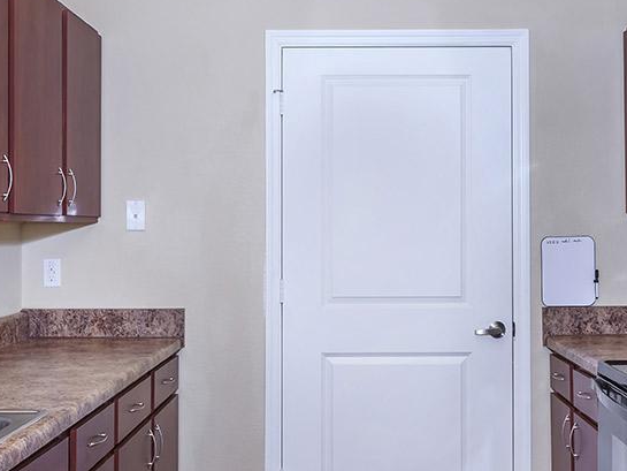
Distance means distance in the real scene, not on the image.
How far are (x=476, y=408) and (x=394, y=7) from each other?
1624 mm

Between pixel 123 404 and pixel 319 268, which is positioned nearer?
pixel 123 404

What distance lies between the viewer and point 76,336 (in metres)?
3.23

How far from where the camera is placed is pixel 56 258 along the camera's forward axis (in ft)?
10.7

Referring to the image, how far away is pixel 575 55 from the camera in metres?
3.33

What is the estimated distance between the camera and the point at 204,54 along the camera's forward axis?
130 inches

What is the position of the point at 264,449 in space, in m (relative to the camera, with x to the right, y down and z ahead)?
(-0.20, 0.86, 3.24)

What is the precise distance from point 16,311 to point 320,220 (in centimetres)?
126

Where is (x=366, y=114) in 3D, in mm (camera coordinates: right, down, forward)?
(208, -477, 3302)

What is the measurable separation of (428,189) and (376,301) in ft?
1.60

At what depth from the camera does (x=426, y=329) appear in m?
3.27

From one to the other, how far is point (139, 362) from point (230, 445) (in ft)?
2.58

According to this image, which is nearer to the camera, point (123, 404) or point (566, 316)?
point (123, 404)

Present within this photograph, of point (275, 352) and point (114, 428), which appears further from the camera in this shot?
point (275, 352)

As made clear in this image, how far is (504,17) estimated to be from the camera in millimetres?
3335

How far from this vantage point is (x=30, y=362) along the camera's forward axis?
2611mm

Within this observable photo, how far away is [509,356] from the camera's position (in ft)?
10.7

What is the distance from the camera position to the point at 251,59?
10.9ft

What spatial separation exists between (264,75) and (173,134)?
0.43m

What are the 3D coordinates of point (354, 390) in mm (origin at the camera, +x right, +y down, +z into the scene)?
(164, 622, 3255)

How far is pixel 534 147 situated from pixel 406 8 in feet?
2.46
